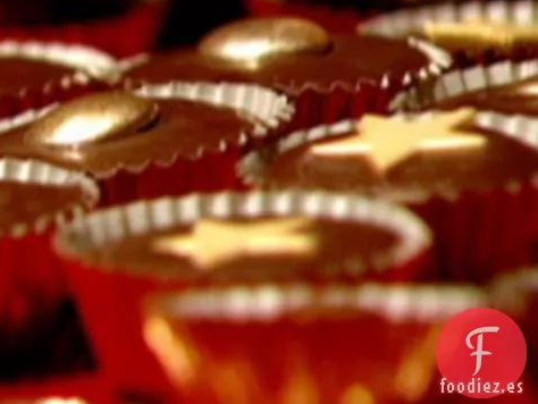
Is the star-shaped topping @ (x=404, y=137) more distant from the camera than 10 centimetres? yes
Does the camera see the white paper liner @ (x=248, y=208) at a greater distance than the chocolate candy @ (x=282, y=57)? no
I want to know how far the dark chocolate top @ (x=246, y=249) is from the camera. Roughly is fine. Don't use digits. nineteen centimetres
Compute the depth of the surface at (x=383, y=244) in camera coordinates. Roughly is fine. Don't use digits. nineteen centimetres
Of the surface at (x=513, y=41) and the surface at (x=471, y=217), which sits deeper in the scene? the surface at (x=513, y=41)
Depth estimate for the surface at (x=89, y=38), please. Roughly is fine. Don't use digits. thirty-four centimetres
